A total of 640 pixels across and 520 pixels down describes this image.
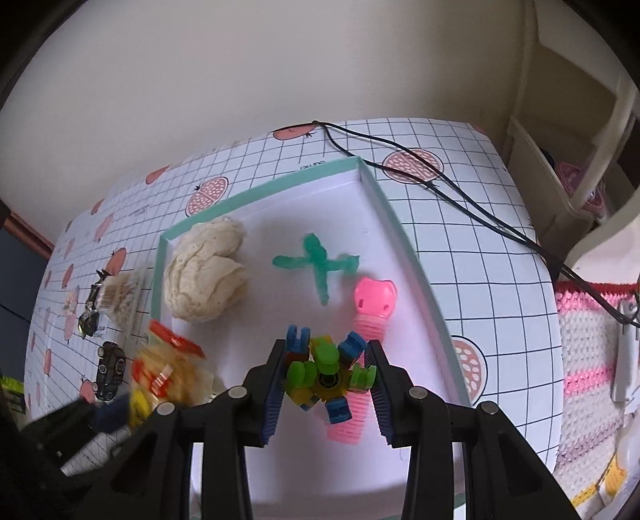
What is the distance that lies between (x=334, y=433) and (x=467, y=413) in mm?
88

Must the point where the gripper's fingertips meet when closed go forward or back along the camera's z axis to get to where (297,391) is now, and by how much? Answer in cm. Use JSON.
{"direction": "back", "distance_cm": 3.2}

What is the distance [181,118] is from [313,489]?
53.4 centimetres

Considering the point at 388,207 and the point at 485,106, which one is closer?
the point at 388,207

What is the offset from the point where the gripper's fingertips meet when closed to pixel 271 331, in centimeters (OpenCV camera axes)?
(-4.2, 0.2, 5.7)

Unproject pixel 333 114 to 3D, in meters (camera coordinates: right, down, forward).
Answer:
(0.014, -0.265, 0.325)

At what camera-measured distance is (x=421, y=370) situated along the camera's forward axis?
0.15 metres

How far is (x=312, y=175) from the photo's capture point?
222mm

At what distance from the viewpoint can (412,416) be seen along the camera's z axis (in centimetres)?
6.9

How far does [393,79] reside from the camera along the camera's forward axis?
0.26 meters

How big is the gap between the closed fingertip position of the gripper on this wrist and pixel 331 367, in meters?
0.04

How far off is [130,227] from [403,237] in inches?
16.20

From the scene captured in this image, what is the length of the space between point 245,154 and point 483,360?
1.195ft

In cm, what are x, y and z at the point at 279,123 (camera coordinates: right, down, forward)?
(-7.5, -26.1, 33.9)

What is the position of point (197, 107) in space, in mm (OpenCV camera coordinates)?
(-216, -295, 297)

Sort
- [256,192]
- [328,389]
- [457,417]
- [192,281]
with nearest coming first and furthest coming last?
[457,417] → [328,389] → [192,281] → [256,192]

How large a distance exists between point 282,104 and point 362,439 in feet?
1.41

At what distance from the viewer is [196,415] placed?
0.218 feet

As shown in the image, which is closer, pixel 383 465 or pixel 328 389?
pixel 328 389

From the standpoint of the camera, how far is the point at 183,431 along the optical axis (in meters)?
0.06

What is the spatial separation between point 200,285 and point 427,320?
0.17 meters

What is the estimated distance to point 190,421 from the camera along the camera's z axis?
0.06 m

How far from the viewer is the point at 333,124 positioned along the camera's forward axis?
0.28 metres

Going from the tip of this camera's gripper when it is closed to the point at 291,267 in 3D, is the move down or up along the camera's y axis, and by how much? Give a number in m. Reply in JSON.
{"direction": "up", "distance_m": 0.048}

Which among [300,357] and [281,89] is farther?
[281,89]

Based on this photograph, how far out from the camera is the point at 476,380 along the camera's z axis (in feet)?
0.46

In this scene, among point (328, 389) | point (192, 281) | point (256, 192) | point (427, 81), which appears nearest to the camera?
point (328, 389)
